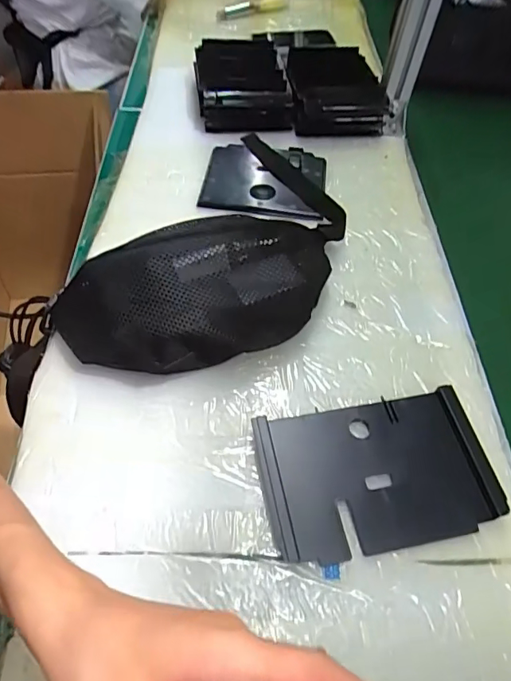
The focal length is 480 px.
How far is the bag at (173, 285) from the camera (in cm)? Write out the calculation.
Edge pixels: (54, 329), (323, 246)
Real size ≈ 26.6 cm
Apparent size = √((323 - 54)² + (329 - 246)²) = 282 px
Distance from the camera = focal length × real size / apparent size = 480 × 26.6 / 282 = 45.3 cm
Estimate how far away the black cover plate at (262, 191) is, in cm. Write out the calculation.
Edge pixels: (205, 172), (325, 186)
Real size ≈ 15.8 cm
Apparent size = √((325 - 205)² + (186 - 172)²) = 121 px
Distance from the camera = focal length × real size / apparent size = 480 × 15.8 / 121 = 62.7 cm
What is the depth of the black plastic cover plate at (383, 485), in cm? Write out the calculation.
Edge pixels: (263, 501), (488, 461)
Real size ≈ 19.2 cm
Apparent size = √((488 - 263)² + (501 - 461)²) = 229 px
Distance from the camera = focal length × real size / apparent size = 480 × 19.2 / 229 = 40.2 cm
